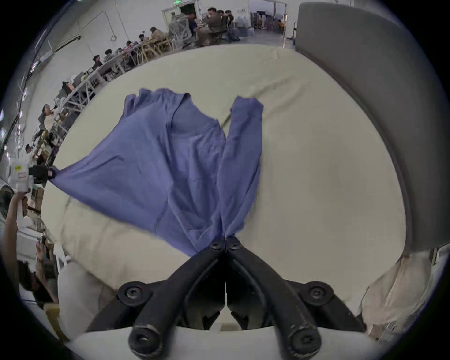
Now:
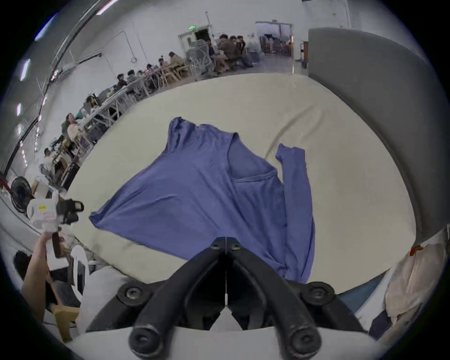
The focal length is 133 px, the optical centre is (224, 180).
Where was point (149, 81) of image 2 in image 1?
[128, 58]
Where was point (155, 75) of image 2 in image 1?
[135, 52]
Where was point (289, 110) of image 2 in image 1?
[258, 80]
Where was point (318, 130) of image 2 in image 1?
[293, 104]
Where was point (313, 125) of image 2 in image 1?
[287, 98]
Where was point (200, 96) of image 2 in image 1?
[164, 70]
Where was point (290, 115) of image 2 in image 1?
[258, 85]
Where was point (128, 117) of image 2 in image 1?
[97, 100]
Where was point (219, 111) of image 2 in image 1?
[175, 85]
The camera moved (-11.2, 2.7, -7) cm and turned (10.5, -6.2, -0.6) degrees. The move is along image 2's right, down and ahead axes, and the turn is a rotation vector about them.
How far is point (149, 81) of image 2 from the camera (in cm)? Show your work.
Match in image 1: (128, 58)
Lens distortion: too large to triangulate
Estimated depth: about 351.4 cm
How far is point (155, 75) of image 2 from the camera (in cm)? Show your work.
Match in image 1: (135, 52)
Lens distortion: too large to triangulate
Estimated depth: about 343.7 cm
